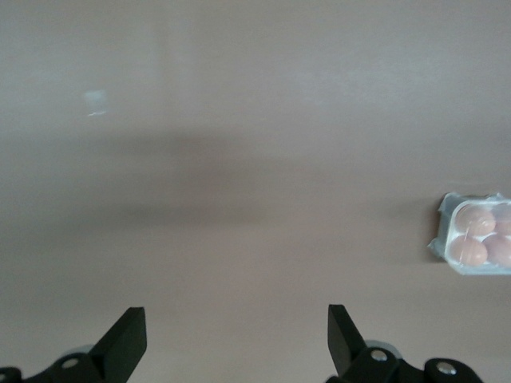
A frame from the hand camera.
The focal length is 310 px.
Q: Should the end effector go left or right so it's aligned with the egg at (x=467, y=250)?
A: Right
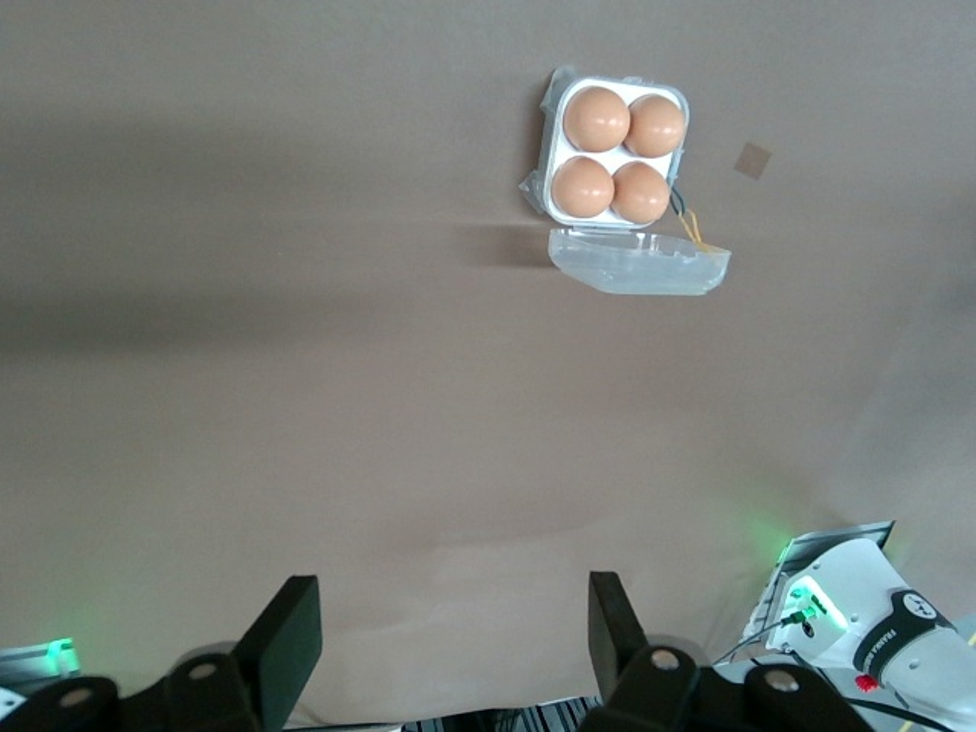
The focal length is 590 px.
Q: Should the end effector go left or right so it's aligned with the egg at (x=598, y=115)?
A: Right
